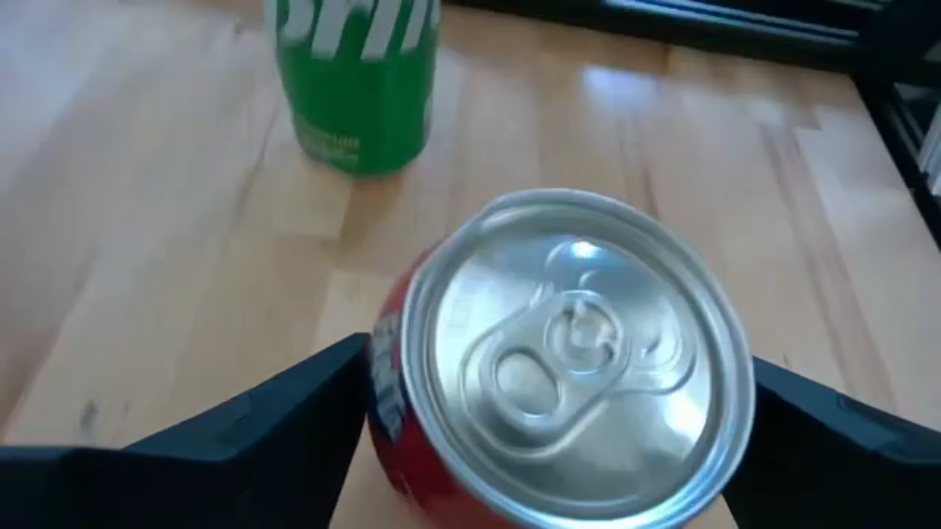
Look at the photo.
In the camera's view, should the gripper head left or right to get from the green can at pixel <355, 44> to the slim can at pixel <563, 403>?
right
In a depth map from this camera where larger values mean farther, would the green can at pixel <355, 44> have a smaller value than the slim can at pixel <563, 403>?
no
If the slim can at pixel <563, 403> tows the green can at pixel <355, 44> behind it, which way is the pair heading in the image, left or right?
right
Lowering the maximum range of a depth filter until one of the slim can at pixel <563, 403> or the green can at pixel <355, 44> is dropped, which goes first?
the green can
